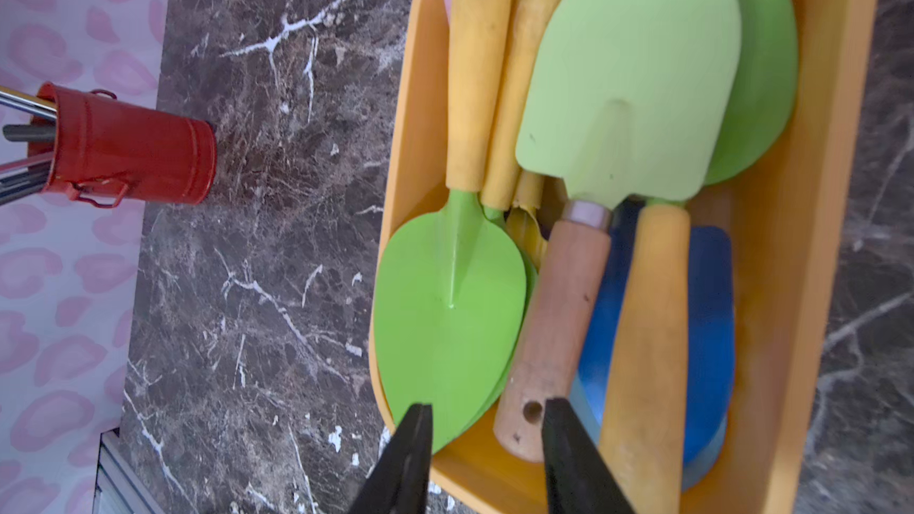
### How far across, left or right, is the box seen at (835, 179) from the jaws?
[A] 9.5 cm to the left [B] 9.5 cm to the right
[B] 9.5 cm to the right

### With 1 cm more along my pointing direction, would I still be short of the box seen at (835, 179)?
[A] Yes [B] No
[A] Yes

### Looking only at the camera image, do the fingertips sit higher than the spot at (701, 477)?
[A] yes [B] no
[A] yes

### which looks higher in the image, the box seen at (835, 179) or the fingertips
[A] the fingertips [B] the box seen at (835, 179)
[B] the box seen at (835, 179)

